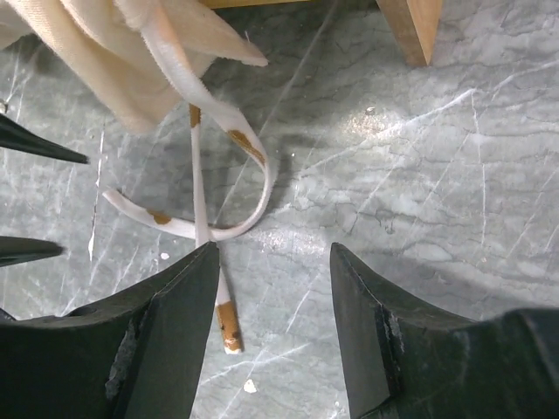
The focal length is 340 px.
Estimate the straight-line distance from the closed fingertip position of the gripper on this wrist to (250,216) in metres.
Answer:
0.06

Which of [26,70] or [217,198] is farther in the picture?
[26,70]

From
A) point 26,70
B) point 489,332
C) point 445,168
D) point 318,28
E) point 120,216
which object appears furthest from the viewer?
point 26,70

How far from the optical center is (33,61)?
31.5 cm

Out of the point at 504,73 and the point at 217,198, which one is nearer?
the point at 504,73

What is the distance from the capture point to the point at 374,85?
171mm

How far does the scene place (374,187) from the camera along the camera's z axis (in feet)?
0.57

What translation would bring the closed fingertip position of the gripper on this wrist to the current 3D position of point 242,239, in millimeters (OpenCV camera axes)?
(-22, 1, 65)

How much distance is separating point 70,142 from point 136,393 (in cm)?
28.9

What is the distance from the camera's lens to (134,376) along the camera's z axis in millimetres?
68

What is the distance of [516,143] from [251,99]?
0.14 metres

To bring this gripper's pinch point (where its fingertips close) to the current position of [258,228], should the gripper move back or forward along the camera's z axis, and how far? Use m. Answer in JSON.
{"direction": "forward", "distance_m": 0.059}

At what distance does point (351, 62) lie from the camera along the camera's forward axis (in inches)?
6.93

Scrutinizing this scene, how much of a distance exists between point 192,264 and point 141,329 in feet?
0.14

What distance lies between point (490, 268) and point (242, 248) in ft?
0.44

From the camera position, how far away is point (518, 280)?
0.483 ft

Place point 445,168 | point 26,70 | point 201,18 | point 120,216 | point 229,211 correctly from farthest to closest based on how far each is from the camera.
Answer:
point 26,70 > point 120,216 > point 229,211 > point 445,168 > point 201,18

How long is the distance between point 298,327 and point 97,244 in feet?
0.62

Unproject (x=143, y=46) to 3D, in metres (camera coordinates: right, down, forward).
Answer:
(-0.055, -0.062, 0.132)

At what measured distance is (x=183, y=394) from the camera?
9.9 centimetres

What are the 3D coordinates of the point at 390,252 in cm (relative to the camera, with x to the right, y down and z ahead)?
(5.2, 2.3, 17.2)

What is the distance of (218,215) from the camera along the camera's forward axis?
0.729ft

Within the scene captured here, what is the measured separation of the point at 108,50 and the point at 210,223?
0.397 ft

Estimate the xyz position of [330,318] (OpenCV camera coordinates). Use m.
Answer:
(0.024, 0.061, 0.190)

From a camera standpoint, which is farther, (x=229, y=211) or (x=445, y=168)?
(x=229, y=211)

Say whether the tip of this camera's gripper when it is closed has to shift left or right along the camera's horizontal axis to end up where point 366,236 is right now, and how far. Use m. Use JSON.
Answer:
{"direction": "right", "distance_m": 0.047}

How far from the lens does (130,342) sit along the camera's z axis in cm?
6.7
